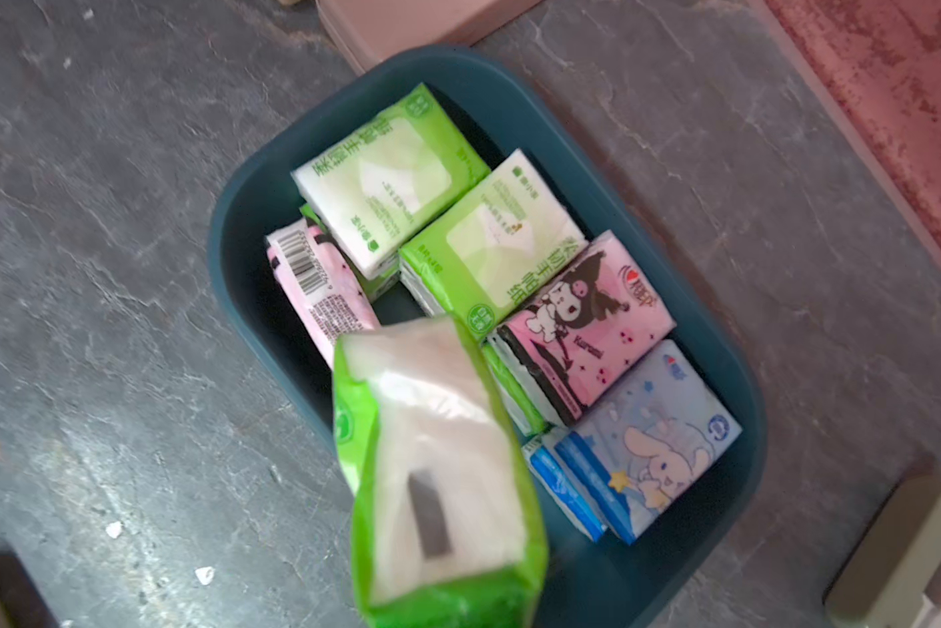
Prompt: What length does the pink cartoon-print packet at (590, 322) have?
A) 1.1 cm
B) 2.0 cm
C) 3.8 cm
D) 7.3 cm
Response: D) 7.3 cm

Prompt: Which is closer to the camera if you compare the barcoded pink packet at (310, 267) and the green packet at (448, 522)?
A) the green packet
B) the barcoded pink packet
Response: A) the green packet

Prompt: Give me the width of the pink cartoon-print packet at (590, 322), please.
A) 2.5 cm
B) 1.2 cm
C) 5.2 cm
D) 0.6 cm
Response: C) 5.2 cm

Prompt: Measure the green packet at (448, 522) to the dark teal storage box at (613, 584), straight line.
A) 172.9 cm
B) 38.8 cm
C) 81.9 cm
D) 18.4 cm
Response: D) 18.4 cm

